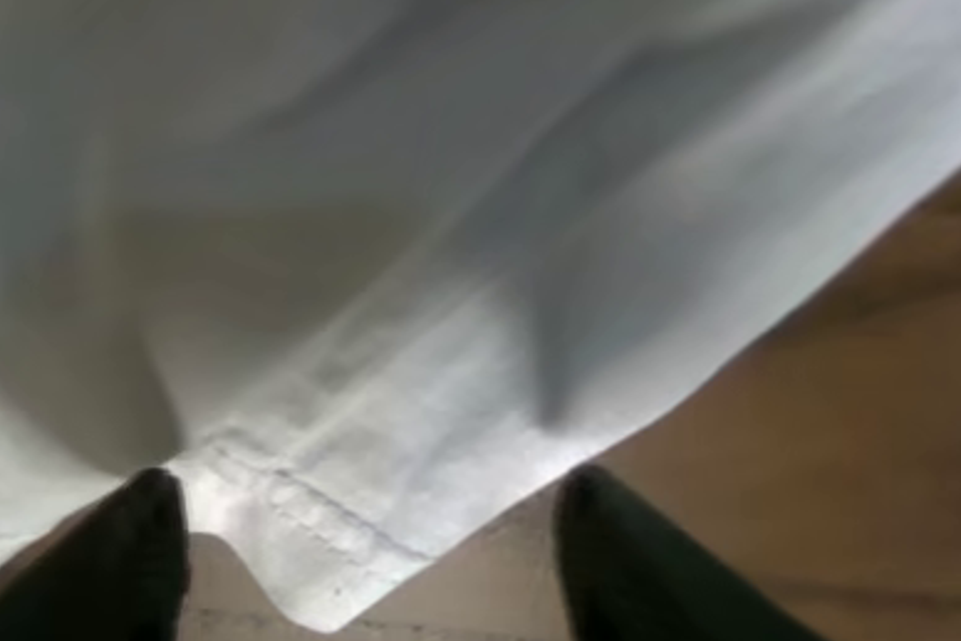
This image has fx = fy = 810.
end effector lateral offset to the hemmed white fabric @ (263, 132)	Left 0.013 metres
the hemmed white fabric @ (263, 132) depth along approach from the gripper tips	0.025 metres
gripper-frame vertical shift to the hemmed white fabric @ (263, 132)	Up 0.038 metres
